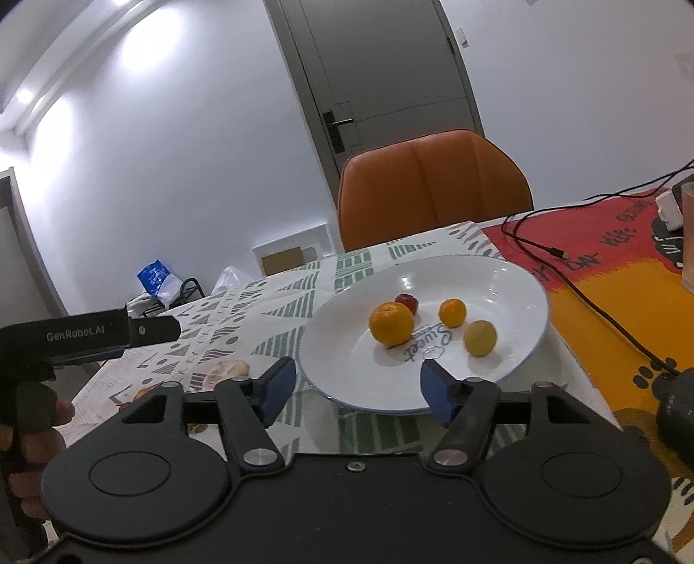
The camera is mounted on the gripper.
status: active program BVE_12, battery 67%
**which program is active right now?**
BVE_12

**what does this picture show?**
a black gripper in front of a table with a white plate holding a few small round fruit-like items.

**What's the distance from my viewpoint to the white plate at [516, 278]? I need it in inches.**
About 10.1 inches

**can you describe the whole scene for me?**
a table covered with a patterned white and green cloth has a big white plate on it with several round items in orange, dark red and yellowish tones. a brown chair sits behind the table, with a grey door and white walls in the background. a black gripper is in the foreground, and a colourful red and orange mat with a black cable lies on the right.

